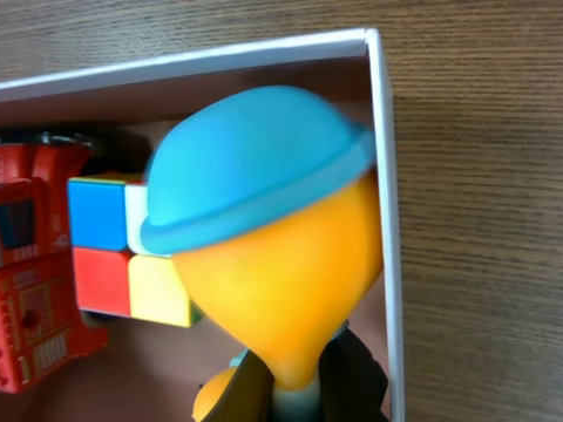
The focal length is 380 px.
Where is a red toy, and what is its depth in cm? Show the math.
Location: (7, 329)
Edge pixels: (17, 144), (17, 390)
Size in the image = 390 - 144 = 246 px
True size: about 9.0 cm
Distance from the camera = focal length * true size / size in the image = 380 * 9.0 / 246 = 13.9 cm
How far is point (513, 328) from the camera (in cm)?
15.3
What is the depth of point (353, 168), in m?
0.077
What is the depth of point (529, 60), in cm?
13.6
